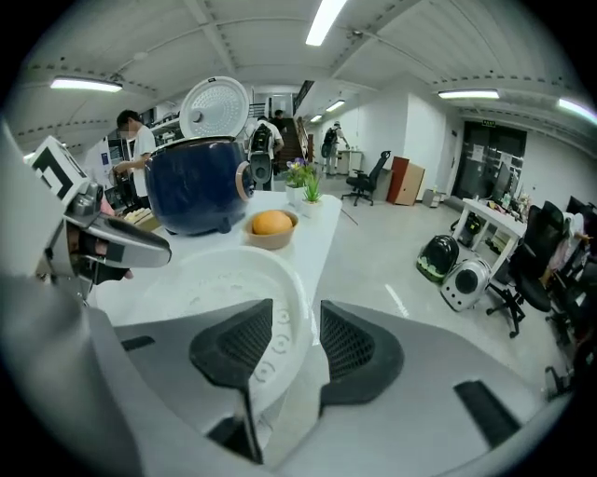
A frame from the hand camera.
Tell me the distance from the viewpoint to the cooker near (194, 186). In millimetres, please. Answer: 243 millimetres, roughly.
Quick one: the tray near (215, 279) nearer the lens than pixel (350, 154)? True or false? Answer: True.
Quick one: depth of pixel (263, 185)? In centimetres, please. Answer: Approximately 231.0 centimetres.
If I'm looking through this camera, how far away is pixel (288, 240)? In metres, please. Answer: Close to 0.278 metres.
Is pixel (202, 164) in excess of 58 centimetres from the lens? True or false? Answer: False.
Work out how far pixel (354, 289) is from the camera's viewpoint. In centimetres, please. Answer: It's 102.9 centimetres away.
